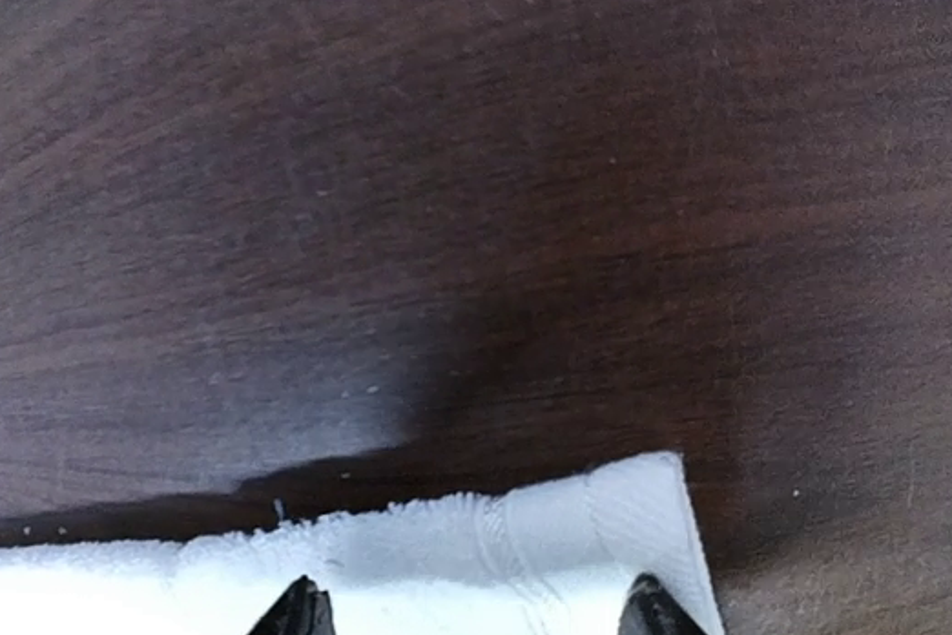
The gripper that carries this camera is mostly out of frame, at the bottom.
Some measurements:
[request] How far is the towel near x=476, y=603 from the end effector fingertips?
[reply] About 5 mm straight-line.
